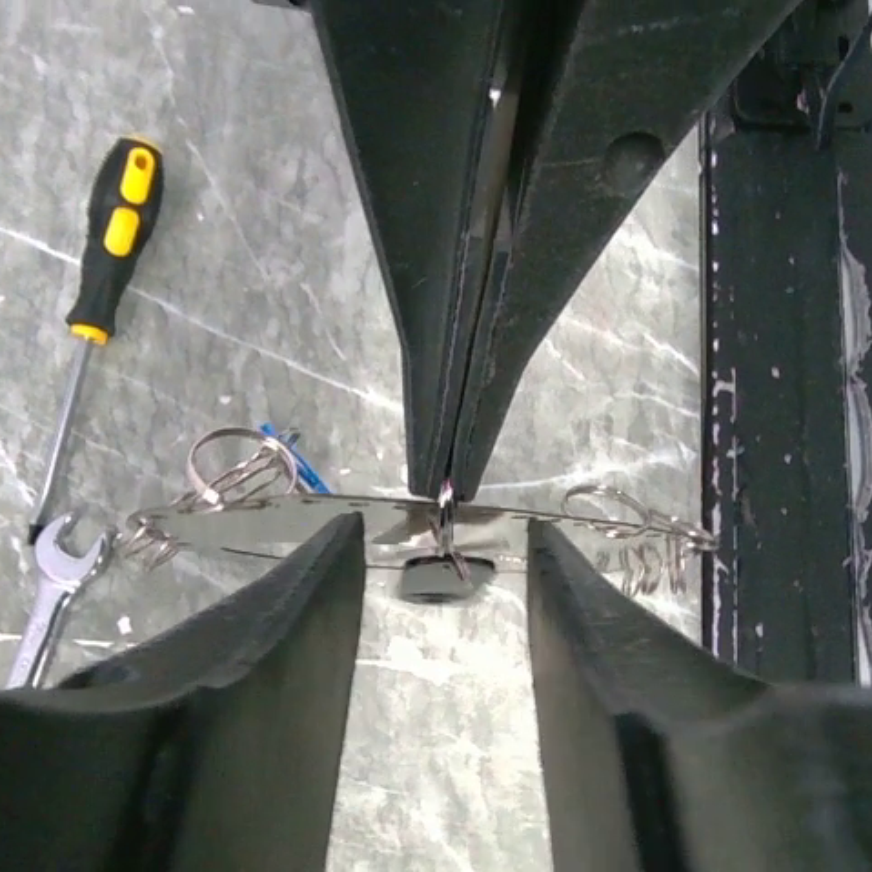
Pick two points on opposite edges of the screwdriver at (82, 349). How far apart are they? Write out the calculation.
Physical size ~ 19.7 cm
Edges: (28, 539), (143, 138)
Size in pixels = sqrt((143 - 28)**2 + (539 - 138)**2) = 417 px
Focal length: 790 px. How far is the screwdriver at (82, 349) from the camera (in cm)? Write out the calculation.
Distance = focal length * physical size / size in pixels = 790 * 19.7 / 417 = 37.3 cm
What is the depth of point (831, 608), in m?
0.34
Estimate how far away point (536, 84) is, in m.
0.09
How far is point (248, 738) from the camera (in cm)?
7.3
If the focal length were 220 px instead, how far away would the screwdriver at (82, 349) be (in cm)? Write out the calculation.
Distance = focal length * physical size / size in pixels = 220 * 19.7 / 417 = 10.4 cm
